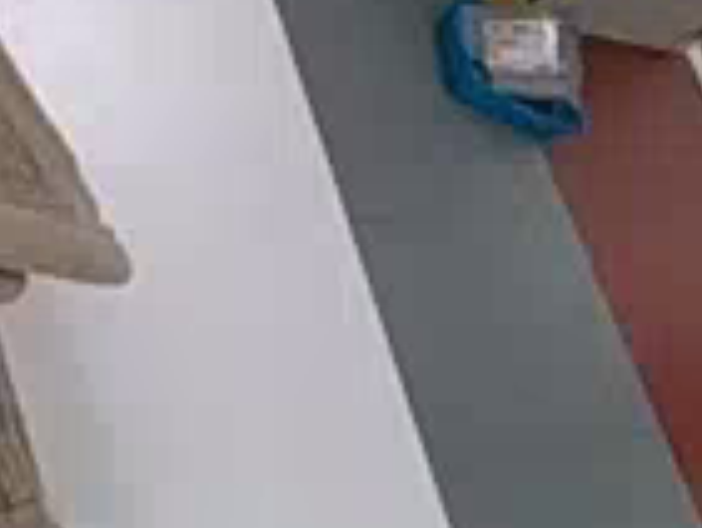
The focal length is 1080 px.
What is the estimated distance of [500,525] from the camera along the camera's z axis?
1683mm

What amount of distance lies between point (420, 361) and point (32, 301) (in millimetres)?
1417

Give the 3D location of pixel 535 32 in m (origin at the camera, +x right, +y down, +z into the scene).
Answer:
(0.340, -0.444, 2.134)

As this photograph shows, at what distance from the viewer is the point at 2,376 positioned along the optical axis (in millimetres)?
282

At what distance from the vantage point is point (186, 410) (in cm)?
34.1

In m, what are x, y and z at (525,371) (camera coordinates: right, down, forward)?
(0.277, 0.175, 1.892)

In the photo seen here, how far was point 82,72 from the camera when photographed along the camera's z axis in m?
0.370

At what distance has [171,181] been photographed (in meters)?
0.377

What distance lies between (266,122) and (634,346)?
1.836m

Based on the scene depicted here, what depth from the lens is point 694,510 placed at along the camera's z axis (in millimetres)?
2058

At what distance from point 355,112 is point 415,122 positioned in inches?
6.01

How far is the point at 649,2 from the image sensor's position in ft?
8.343

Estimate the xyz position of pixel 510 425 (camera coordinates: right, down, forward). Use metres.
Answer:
(0.240, 0.252, 1.798)

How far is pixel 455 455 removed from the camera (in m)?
1.682

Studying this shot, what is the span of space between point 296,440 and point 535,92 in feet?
6.030

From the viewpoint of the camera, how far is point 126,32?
392 millimetres

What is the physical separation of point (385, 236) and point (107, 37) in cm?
141.3
